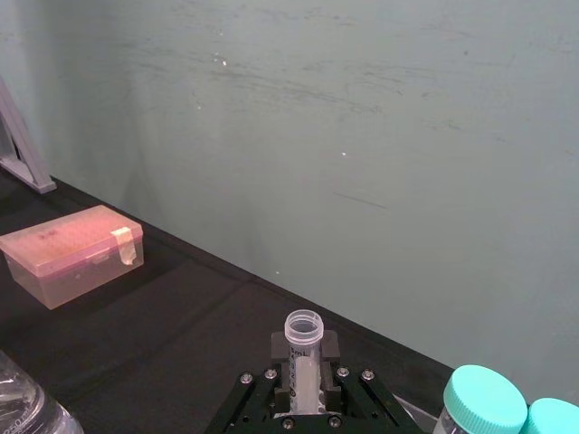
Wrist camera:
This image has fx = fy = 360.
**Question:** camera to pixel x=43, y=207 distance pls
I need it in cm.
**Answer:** about 52.7cm

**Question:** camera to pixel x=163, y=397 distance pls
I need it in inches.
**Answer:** about 11.2in

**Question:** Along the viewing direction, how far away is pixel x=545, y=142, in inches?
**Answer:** about 20.2in

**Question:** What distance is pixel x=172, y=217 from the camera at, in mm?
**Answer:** about 1055mm

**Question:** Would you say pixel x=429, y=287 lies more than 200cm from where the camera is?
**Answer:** no

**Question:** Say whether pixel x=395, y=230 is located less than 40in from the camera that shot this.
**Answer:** yes

